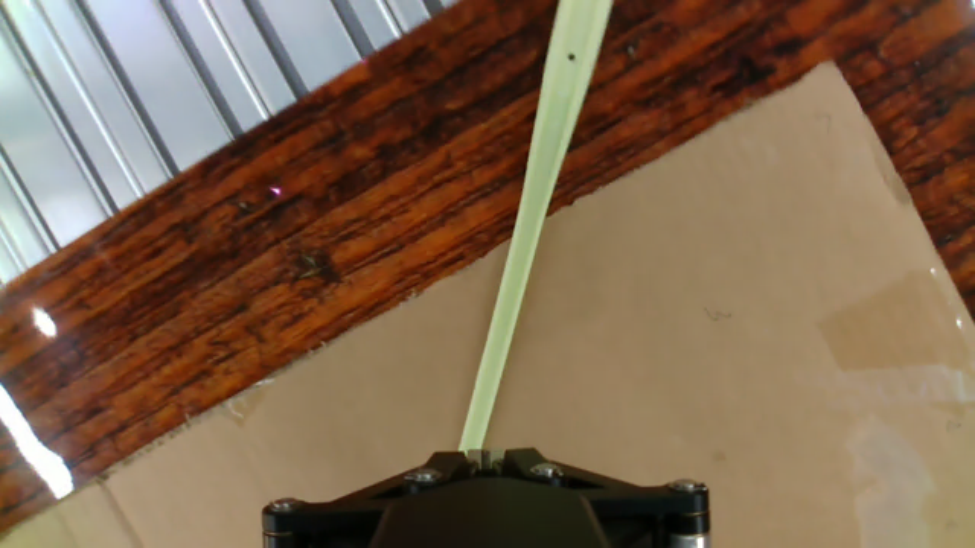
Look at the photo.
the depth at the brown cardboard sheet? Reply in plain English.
The distance between the lens and the brown cardboard sheet is 34.1 centimeters.
